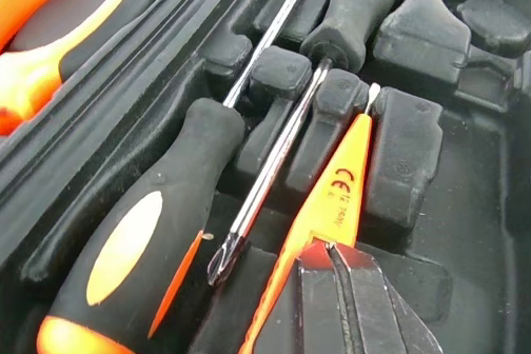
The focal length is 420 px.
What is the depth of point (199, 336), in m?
0.097
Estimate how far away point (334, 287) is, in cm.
7.1
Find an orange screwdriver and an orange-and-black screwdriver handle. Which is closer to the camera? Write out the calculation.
Orange screwdriver: at (328, 219), depth ≈ 10.9 cm
Orange-and-black screwdriver handle: at (119, 289), depth ≈ 8.9 cm
Comparison: 8.9 < 10.9
Closer to the camera: orange-and-black screwdriver handle
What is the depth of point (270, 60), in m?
0.137
